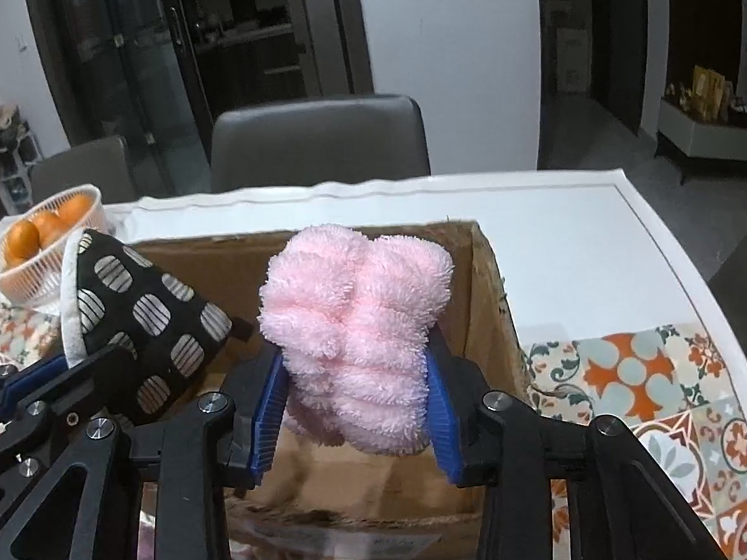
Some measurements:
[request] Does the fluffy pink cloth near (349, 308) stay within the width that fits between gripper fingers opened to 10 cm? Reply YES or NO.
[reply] YES
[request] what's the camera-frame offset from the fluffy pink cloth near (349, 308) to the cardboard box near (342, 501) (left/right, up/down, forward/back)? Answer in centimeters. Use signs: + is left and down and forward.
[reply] [0.5, 15.4, 9.7]
